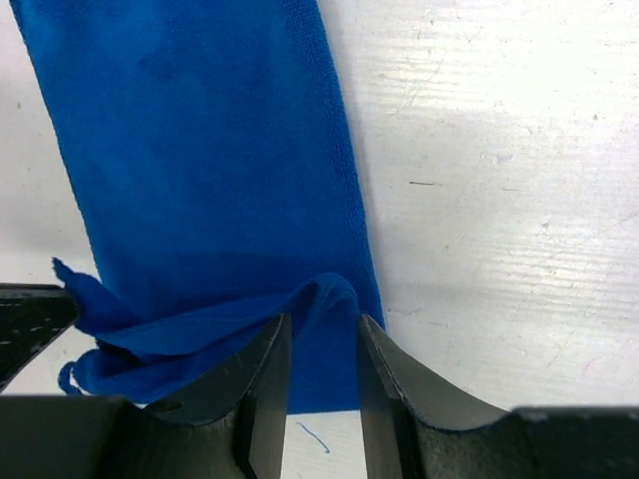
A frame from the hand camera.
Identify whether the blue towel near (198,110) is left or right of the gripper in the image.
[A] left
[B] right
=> A
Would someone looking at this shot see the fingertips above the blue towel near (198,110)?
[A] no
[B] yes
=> A
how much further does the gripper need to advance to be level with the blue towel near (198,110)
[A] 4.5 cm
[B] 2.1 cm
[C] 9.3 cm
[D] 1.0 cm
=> C
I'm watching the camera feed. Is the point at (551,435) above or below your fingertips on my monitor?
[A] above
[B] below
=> B
